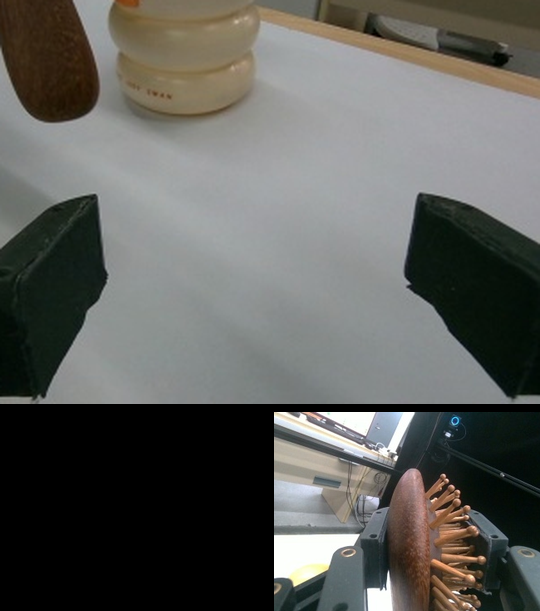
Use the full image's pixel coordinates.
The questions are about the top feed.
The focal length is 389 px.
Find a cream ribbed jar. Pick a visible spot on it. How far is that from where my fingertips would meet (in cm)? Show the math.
Where the fingertips would meet: pixel (252, 212), depth ~ 11.2 cm
Cream ribbed jar: pixel (188, 52), depth ~ 23.6 cm
Ahead = object depth - fingertip depth = 23.6 - 11.2 = 12.4 cm
Right of the fingertips ~ -3.0 cm
Down from the fingertips ~ -9.0 cm
Total distance = sqrt(ahead**2 + right**2 + down**2) = sqrt(12.4**2 + (-3.0)**2 + (-9.0)**2) = 15.6 cm
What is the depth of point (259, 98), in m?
0.294
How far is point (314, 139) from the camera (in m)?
0.258
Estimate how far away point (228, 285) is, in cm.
17.5
